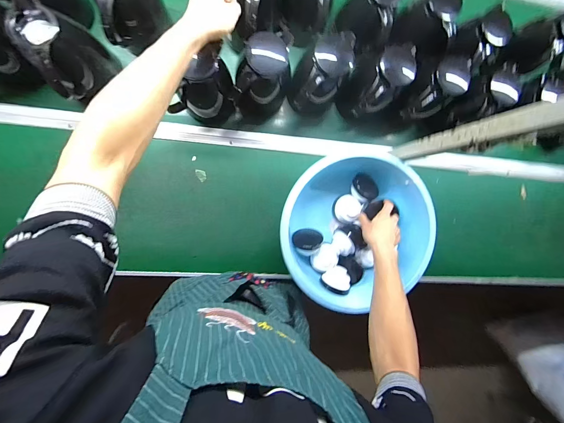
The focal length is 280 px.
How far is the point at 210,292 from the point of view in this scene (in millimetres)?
566

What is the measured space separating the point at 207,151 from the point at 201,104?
12.3 cm

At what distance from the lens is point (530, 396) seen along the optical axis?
1.617 metres

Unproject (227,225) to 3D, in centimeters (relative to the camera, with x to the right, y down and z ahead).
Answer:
(-13.6, 3.4, 73.9)

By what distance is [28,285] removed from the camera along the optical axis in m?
0.209

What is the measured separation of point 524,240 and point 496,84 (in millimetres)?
640

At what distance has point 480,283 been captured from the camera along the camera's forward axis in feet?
2.874

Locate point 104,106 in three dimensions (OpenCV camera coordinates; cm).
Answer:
(-19.6, -11.7, 32.2)

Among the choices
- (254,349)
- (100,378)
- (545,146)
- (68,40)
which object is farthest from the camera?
(545,146)

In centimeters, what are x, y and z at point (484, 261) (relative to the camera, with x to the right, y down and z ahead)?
(81.9, 20.0, 110.6)

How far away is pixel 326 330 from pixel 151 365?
85.6cm

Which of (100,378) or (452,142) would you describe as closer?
(100,378)

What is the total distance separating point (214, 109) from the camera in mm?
669

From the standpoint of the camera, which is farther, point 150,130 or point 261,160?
point 261,160

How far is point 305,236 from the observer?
2.432 ft

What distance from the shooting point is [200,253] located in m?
0.735

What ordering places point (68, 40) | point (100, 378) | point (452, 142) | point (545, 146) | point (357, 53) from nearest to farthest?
point (100, 378) < point (452, 142) < point (68, 40) < point (357, 53) < point (545, 146)

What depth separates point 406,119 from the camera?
25.94 inches

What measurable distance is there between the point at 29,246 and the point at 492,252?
132.3 cm

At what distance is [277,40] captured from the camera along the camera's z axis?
0.528 metres

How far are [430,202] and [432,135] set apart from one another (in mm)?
194

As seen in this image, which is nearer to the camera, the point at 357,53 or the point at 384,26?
the point at 384,26

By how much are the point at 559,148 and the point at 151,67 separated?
46.79 inches
